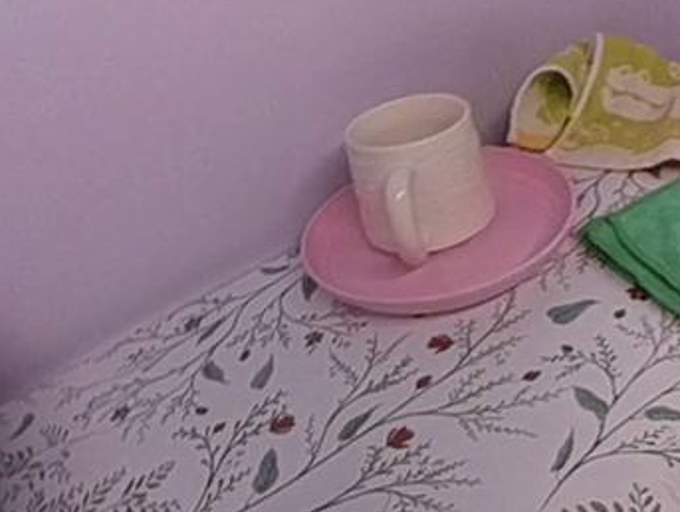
(1) Now find how far the surface at [579, 334] is from the surface at [102, 60]. [centimeters] Leave out the unit.
Solution: 37
(2) Along the viewing direction, how far away is the surface at [102, 60]? [centimeters] Leave out the unit.
Solution: 45
(3) Camera distance of the surface at [2, 199]? [centimeters] Leave out the unit.
Solution: 46
(4) Need the farther of the surface at [145, 447] and the surface at [209, 179] from the camera.
Solution: surface at [209, 179]
(5) Let me check the distance from the surface at [209, 179] to the surface at [100, 423]. [centimeters] Leave out the unit.
Solution: 20
